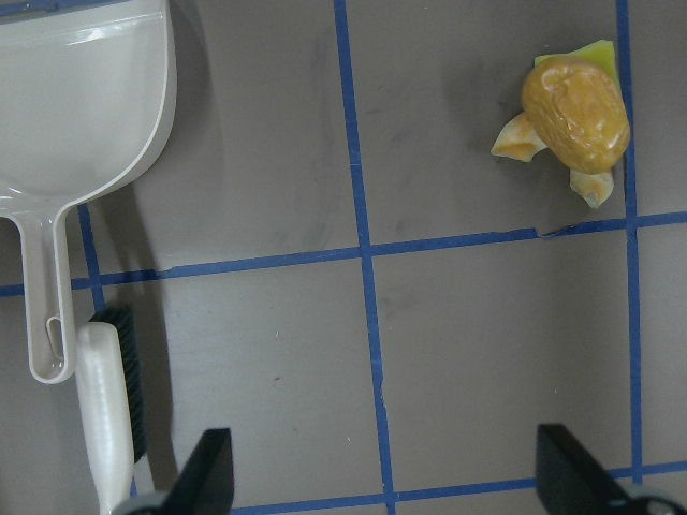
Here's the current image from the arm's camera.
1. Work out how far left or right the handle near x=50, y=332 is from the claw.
23.2 cm left
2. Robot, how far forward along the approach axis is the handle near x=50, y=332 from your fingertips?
20.5 cm
